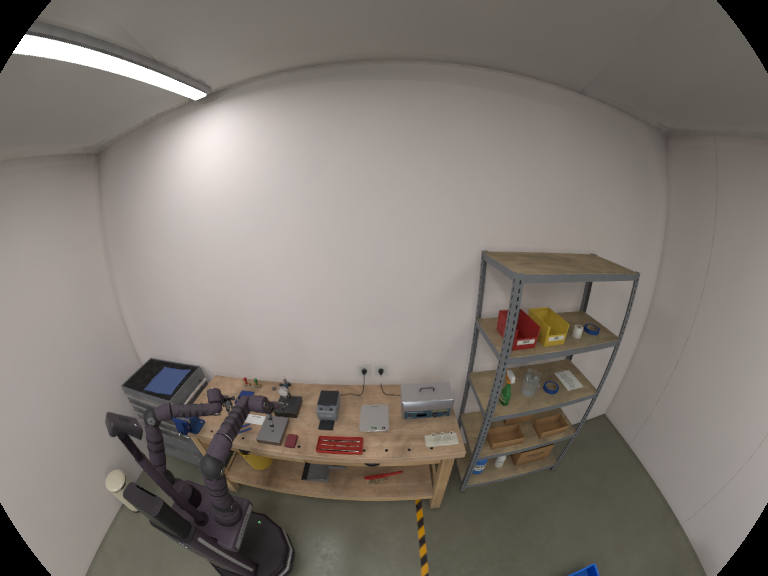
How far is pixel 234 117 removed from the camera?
115.1 centimetres

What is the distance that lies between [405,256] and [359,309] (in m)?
0.41

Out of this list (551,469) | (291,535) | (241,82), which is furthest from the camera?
(551,469)

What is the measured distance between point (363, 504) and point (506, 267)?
1.96 metres

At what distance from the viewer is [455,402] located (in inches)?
71.90

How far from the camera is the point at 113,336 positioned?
145.8 cm

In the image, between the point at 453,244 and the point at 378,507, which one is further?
the point at 378,507

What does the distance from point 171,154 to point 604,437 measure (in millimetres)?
4431

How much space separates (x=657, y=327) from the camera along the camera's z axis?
1459 mm

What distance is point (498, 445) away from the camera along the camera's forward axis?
1.48 meters

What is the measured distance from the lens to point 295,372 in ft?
5.67

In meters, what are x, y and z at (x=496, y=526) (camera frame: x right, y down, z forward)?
(0.828, 1.756, 1.261)

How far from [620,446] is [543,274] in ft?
7.98

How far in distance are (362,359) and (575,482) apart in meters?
2.18

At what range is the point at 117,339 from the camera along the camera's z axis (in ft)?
4.93

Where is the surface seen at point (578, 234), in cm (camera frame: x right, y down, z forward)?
(127.3, -35.0, 138.7)

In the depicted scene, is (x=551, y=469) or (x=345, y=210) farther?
(x=551, y=469)

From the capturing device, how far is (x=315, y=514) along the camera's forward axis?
145.3 cm

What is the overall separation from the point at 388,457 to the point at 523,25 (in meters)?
2.11

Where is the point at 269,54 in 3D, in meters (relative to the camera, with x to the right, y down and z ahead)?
(-0.559, -1.139, 0.849)

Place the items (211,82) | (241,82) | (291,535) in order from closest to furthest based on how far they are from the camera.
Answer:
(211,82) → (241,82) → (291,535)

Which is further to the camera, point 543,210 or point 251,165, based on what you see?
point 543,210

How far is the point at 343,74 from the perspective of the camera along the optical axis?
1095 mm
